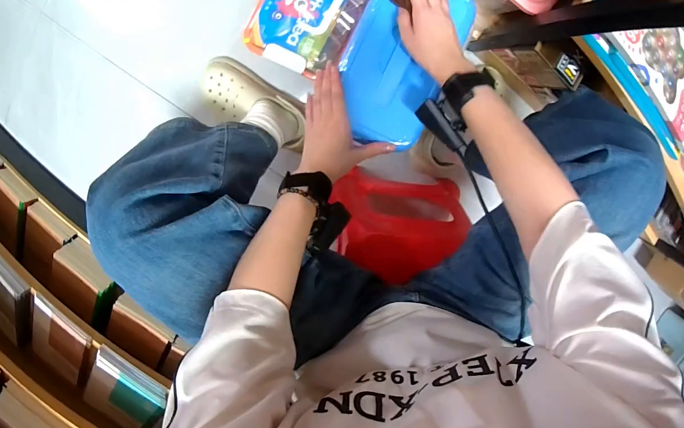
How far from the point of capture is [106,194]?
0.959ft

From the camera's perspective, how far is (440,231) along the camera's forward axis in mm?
562

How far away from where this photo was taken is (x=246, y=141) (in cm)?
46.7

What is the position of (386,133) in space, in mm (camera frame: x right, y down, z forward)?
(60, -107, 453)

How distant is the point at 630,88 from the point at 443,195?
42.0 centimetres

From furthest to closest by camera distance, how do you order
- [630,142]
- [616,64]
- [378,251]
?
[378,251], [616,64], [630,142]

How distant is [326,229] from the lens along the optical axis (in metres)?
0.415

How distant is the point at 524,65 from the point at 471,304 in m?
0.419

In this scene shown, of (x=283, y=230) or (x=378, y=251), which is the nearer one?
(x=283, y=230)

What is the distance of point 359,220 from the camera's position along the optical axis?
56.3 centimetres

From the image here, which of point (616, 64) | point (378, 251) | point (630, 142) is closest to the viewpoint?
point (630, 142)

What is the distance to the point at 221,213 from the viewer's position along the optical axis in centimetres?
33.8

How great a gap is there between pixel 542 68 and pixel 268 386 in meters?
0.583

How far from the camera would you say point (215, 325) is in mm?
275

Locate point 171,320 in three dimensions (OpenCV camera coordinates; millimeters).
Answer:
(-181, 117, 330)

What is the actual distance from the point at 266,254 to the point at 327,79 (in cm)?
23.6

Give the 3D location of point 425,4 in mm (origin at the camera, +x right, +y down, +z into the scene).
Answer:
(102, -249, 356)

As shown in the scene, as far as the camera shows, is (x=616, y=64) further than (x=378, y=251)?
No

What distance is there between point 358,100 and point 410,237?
222 mm

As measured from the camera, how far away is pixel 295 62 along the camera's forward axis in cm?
54.4

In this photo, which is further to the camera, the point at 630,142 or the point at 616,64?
the point at 616,64

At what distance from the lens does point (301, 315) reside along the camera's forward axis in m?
0.389

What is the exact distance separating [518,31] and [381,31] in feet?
0.879
